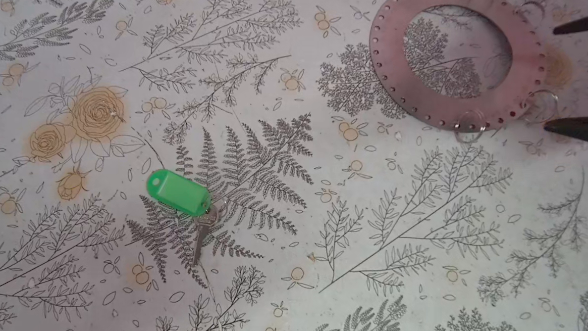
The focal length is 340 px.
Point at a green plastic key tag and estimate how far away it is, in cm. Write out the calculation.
Location: (171, 189)
Edges: (148, 178), (210, 207)
Apparent size = sqrt((210 - 148)^2 + (207 - 178)^2) = 68 px
Actual size ≈ 5.1 cm
Distance from the camera = focal length * actual size / apparent size = 340 * 5.1 / 68 = 25.5 cm
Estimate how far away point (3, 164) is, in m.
0.25
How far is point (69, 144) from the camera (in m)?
0.26
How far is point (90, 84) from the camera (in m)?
0.27
